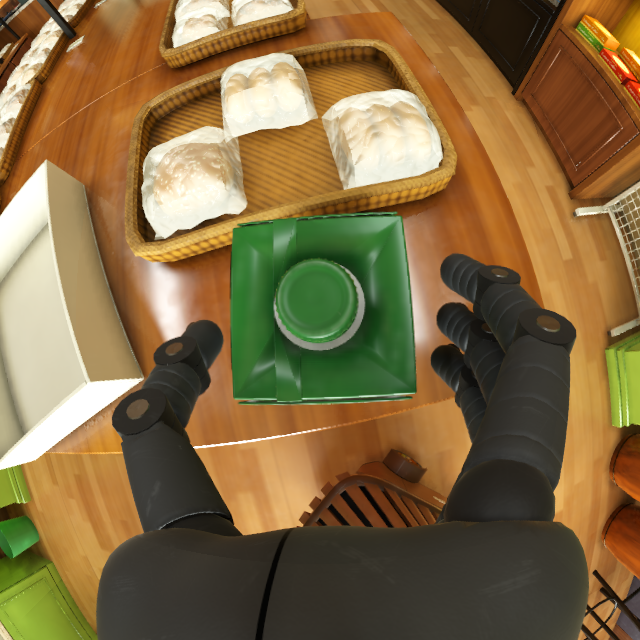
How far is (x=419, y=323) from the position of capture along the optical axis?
0.323m

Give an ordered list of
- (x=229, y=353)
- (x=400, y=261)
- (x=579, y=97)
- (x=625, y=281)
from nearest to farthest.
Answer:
(x=400, y=261) < (x=229, y=353) < (x=579, y=97) < (x=625, y=281)

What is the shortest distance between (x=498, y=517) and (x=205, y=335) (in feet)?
0.400

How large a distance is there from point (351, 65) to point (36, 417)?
0.764m

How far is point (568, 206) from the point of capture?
1051mm

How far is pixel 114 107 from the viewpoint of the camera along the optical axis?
0.412 metres

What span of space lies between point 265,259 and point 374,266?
0.040 metres

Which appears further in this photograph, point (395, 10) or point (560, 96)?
point (395, 10)

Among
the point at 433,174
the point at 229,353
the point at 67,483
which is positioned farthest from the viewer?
the point at 67,483

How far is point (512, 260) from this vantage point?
32.1 cm

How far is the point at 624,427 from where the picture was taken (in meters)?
0.911

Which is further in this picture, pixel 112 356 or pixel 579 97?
pixel 579 97

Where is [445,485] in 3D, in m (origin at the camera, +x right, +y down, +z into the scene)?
(0.469, 0.618, 0.983)

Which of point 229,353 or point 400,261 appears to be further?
point 229,353

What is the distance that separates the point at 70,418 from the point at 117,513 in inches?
51.17

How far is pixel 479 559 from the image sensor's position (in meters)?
0.024

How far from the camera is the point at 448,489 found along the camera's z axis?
98.0cm

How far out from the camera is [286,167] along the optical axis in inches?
13.81

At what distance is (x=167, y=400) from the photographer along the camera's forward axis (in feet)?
0.296

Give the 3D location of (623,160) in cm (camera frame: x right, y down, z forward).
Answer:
(116.5, -61.2, 66.5)

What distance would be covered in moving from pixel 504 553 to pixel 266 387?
0.304ft

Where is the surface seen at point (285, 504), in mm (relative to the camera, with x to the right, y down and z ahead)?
(-130, 695, 1025)

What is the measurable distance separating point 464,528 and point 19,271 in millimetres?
692
